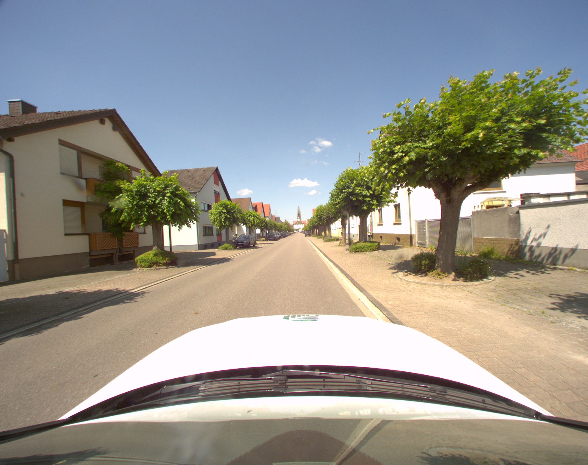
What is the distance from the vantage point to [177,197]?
37.4 ft

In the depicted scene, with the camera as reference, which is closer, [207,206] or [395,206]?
[395,206]

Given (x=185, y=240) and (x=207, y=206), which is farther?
(x=207, y=206)

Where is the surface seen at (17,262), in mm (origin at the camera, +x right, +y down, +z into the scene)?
(-10649, 1159, 8340)

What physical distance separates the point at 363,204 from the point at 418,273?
691 cm

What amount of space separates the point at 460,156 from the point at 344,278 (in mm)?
4280

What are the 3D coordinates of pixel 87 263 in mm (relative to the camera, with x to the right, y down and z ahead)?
(-10706, 1632, 11193)

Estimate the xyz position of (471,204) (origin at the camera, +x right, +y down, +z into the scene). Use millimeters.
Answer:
(10680, -1620, 13578)

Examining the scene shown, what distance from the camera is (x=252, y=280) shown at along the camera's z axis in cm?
706

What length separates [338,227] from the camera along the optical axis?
145ft

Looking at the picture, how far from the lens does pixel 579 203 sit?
223 inches

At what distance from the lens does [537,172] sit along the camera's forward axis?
44.9ft

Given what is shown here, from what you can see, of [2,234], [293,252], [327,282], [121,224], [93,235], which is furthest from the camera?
[293,252]

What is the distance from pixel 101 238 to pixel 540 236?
725 inches

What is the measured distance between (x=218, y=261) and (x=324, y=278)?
8757 millimetres

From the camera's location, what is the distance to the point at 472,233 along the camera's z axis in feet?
30.5

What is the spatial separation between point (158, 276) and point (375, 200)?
1104 centimetres

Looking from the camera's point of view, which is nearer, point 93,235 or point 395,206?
point 93,235

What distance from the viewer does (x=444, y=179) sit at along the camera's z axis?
17.6 feet

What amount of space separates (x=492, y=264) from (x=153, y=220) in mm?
14630

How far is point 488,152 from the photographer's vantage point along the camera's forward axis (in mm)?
4137

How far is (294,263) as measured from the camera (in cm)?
1058

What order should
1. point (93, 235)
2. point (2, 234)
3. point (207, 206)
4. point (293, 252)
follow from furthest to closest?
point (207, 206) → point (293, 252) → point (93, 235) → point (2, 234)
